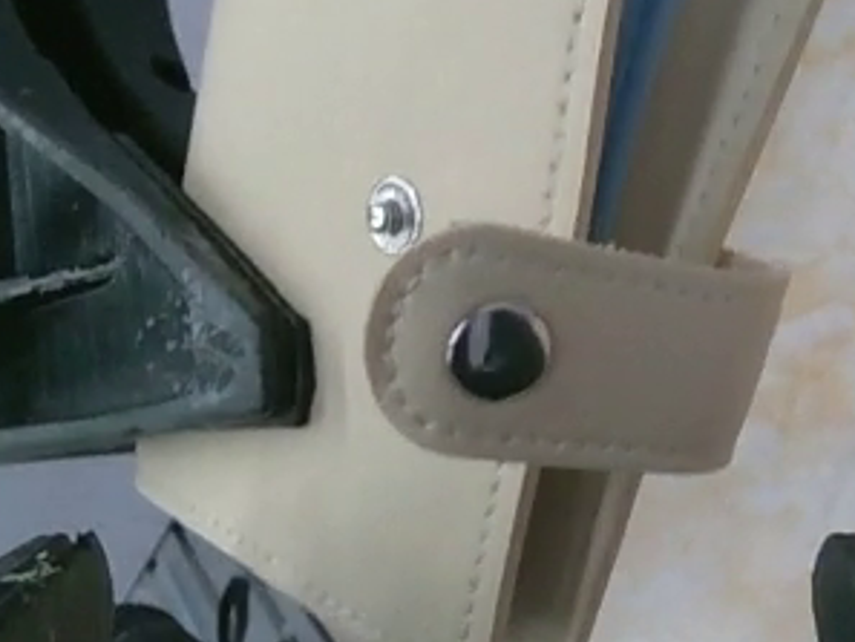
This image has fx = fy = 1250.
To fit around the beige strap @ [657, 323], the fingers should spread 0.8 in.
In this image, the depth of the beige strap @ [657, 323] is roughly 4.8 in.
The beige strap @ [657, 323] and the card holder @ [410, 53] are 1.7 in apart.
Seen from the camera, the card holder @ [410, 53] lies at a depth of 5.4 in.
